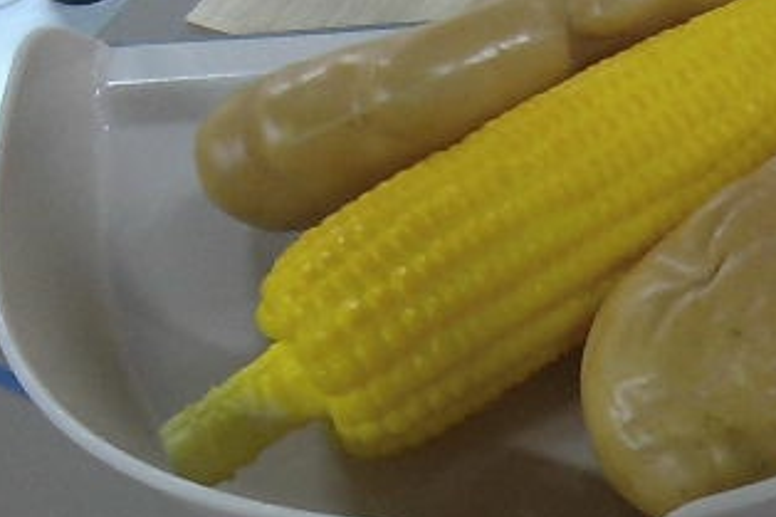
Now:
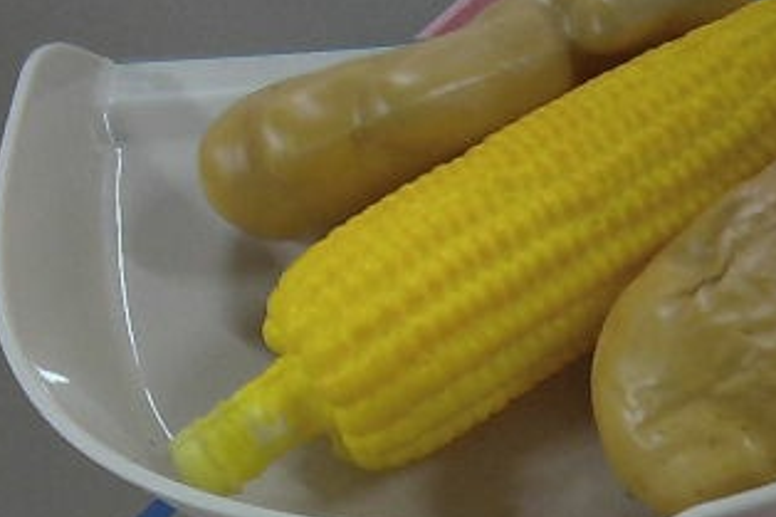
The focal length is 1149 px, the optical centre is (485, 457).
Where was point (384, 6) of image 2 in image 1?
out of view
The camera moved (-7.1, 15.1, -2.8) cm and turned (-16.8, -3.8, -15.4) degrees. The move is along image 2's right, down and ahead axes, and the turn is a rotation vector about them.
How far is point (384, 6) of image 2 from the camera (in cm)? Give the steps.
Same point in image 1: out of view, so can't triangulate
Estimated depth ≈ 50.8 cm
